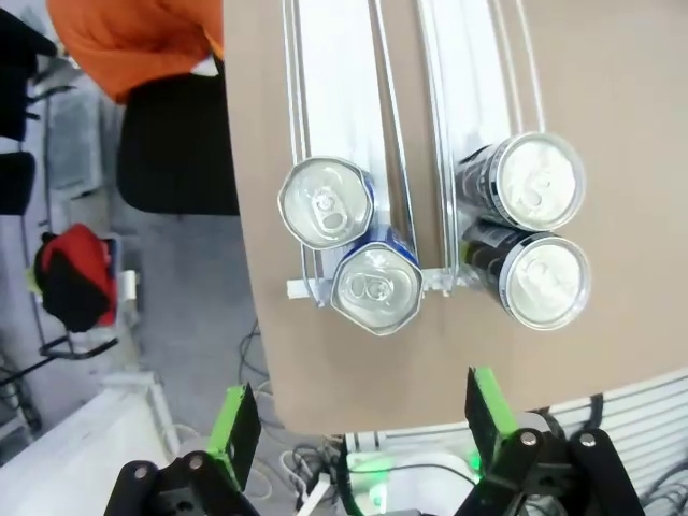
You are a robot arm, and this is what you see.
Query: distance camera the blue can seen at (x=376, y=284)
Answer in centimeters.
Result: 21.4
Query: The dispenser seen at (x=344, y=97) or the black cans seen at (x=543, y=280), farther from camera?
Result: dispenser
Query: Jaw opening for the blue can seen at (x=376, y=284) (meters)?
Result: 0.052
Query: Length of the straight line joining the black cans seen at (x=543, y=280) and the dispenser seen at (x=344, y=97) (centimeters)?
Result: 23.3
